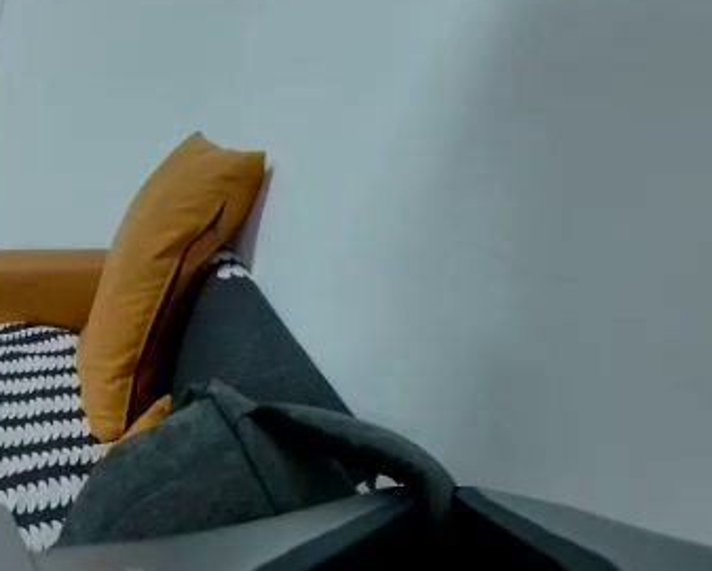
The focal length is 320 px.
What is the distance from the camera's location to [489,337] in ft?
0.494

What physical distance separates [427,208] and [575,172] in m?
0.089

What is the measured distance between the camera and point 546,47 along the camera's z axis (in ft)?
0.411

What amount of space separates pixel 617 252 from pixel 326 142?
266 mm

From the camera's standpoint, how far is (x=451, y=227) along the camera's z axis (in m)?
0.173

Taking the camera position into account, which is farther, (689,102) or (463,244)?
(463,244)

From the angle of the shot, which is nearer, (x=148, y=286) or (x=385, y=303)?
(x=385, y=303)

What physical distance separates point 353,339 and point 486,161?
0.160 metres

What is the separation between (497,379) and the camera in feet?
0.477

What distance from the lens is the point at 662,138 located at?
0.273 feet

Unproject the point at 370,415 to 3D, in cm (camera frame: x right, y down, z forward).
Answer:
(0.8, 9.8, 23.3)

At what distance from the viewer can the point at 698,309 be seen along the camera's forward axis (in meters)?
0.071

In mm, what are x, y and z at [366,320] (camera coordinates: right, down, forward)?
(7, 25, 238)

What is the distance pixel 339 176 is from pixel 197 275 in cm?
29.2

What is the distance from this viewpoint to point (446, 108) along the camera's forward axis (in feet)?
0.588

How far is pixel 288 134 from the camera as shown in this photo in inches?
14.80

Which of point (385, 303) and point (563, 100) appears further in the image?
point (385, 303)

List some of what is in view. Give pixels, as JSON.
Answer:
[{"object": "backpack", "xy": [172, 459]}]
